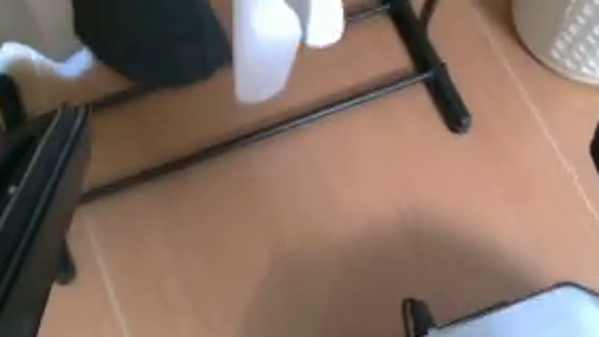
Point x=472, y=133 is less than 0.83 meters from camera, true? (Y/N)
N.
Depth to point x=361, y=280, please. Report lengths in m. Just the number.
1.16
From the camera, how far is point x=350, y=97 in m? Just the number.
1.27
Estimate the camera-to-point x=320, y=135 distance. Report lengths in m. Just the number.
1.26
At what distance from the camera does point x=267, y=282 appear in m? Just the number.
1.15
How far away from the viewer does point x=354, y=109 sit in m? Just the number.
1.28
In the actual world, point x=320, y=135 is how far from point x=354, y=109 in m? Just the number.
0.08
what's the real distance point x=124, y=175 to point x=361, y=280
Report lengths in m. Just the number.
0.45
